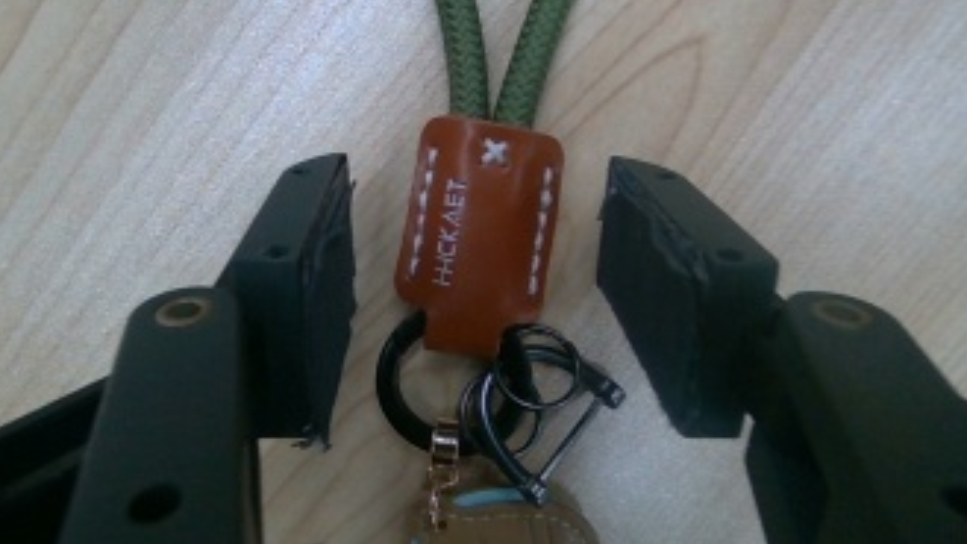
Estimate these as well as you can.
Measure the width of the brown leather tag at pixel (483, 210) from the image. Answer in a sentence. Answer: The breadth of the brown leather tag at pixel (483, 210) is about 24 millimeters.
